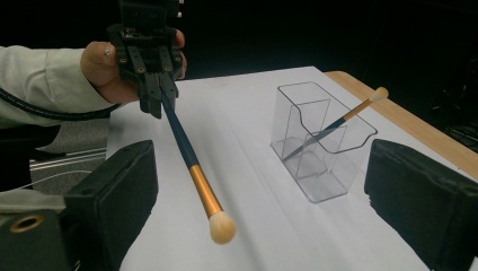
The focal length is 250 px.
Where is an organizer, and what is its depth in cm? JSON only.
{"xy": [324, 166], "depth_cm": 26.7}
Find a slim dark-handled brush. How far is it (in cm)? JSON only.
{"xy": [380, 93], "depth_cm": 25.9}
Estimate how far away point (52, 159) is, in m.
1.26
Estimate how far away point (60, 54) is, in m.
0.31
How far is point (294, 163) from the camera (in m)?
0.33
